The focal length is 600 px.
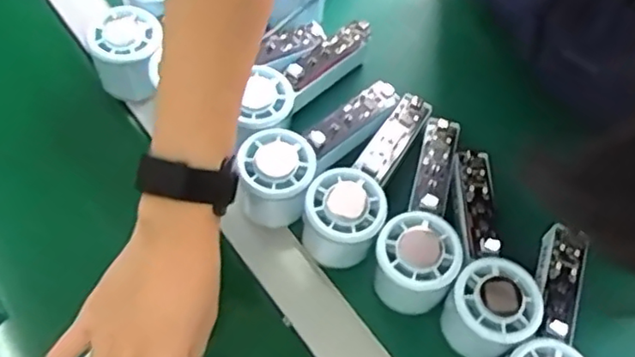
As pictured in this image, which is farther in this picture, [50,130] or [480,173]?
[50,130]

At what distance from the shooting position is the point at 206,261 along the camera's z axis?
349 mm

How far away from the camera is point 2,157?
38.81 inches

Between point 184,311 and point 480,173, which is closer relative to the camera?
point 184,311

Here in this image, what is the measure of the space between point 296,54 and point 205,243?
21.1cm

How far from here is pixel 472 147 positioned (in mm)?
466

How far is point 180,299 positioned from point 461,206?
210mm

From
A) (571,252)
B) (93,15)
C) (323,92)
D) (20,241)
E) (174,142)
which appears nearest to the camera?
(174,142)

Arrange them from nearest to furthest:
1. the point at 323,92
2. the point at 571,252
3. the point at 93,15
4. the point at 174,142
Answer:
the point at 174,142
the point at 571,252
the point at 323,92
the point at 93,15

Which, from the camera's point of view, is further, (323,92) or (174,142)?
(323,92)

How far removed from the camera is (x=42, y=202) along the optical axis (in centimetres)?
109.2

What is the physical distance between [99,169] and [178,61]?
0.909 metres

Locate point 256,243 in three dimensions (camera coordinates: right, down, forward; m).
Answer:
(-0.050, 0.053, 0.491)

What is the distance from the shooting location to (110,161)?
3.861 ft

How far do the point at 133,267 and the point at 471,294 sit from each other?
21.2 cm

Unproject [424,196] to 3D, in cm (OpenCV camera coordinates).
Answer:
(7.7, 1.3, 43.2)

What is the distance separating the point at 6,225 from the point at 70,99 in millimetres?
245

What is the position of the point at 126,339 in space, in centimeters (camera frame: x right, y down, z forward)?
(-10.5, 8.8, 32.9)

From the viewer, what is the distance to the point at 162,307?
1.099ft

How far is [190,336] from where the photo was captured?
0.342 m

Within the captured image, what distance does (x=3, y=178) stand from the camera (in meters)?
1.004

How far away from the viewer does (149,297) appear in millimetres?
336

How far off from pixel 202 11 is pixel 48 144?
2.733 feet
